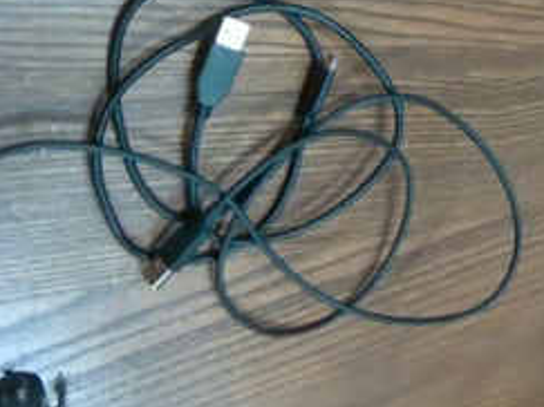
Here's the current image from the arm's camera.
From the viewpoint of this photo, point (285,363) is 42.6 cm away.
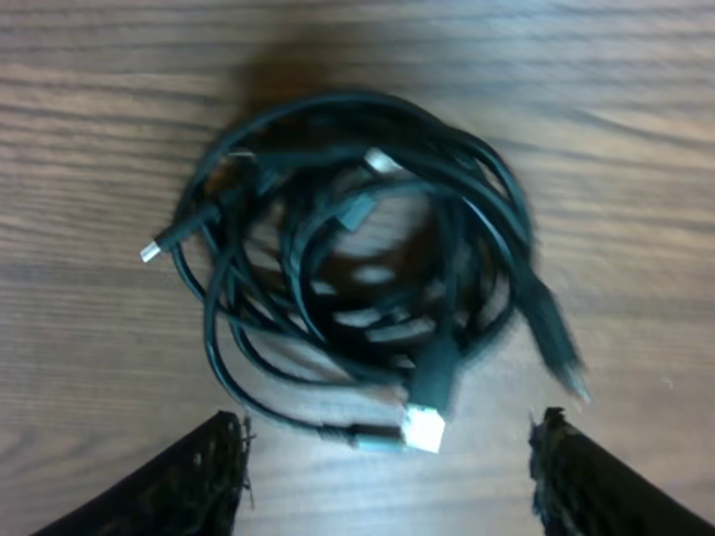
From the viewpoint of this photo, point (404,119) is 16.2 cm away.
